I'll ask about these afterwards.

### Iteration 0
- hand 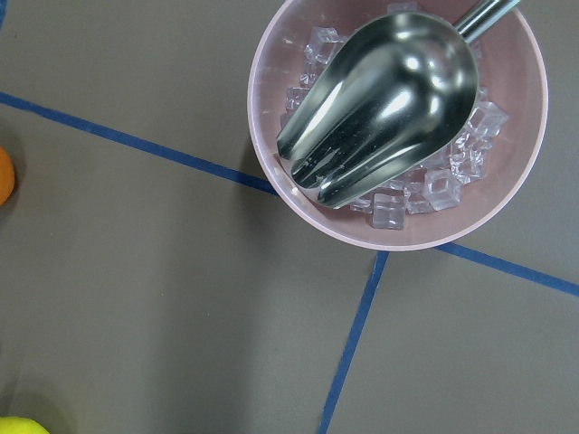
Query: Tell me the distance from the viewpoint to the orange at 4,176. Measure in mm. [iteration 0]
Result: The orange at 4,176 has a depth from the camera of 362 millimetres.

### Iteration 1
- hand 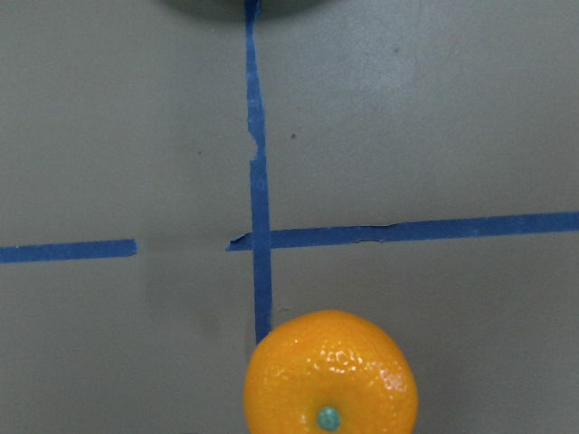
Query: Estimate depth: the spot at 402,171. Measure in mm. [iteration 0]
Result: From where the picture was taken, the spot at 402,171 is about 298 millimetres away.
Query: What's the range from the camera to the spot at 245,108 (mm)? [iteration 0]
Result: Measured from the camera, the spot at 245,108 is 379 millimetres away.
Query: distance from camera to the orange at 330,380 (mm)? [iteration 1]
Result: The orange at 330,380 sits 164 millimetres from the camera.
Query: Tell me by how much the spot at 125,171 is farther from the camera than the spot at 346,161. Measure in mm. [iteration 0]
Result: Relative to the spot at 346,161, the spot at 125,171 is further back by 79 millimetres.
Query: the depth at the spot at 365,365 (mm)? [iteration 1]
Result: The distance from the camera to the spot at 365,365 is 166 millimetres.
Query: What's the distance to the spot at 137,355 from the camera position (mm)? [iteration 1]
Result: The z-distance from the camera to the spot at 137,355 is 230 millimetres.
